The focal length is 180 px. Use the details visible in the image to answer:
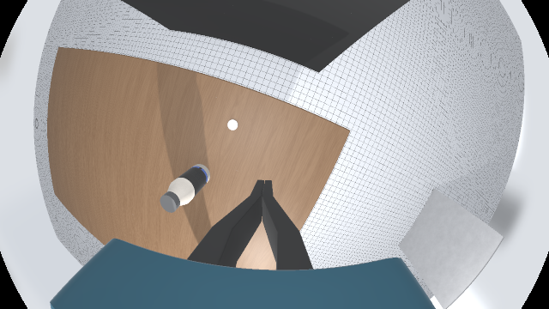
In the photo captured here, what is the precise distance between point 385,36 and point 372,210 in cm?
138.9

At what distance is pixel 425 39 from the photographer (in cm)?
93.2

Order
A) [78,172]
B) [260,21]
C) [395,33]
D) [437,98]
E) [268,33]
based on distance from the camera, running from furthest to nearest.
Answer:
[437,98] > [395,33] > [268,33] > [260,21] > [78,172]

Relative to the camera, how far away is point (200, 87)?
1.036 feet

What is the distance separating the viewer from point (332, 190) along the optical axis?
1261mm

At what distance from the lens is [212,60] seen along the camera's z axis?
1052 mm

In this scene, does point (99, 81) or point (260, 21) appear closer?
point (99, 81)

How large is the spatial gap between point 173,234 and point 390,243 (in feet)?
6.177

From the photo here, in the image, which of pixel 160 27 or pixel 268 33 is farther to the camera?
pixel 160 27

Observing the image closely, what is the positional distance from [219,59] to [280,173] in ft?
3.399

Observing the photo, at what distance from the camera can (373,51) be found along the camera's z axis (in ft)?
3.308

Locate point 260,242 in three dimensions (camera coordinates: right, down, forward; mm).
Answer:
(-34, 211, 400)

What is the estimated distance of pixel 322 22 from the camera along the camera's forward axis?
1.523ft

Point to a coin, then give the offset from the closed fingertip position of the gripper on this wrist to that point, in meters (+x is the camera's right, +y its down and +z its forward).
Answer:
[232,124], offset (-0.070, -0.087, 0.182)

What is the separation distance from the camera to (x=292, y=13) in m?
0.470

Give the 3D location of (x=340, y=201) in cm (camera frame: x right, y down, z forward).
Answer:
(49.9, 35.5, 128.4)

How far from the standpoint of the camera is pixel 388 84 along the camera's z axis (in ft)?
3.485

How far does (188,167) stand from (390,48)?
1.473 m

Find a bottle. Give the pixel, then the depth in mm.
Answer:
(185, 188), 261 mm
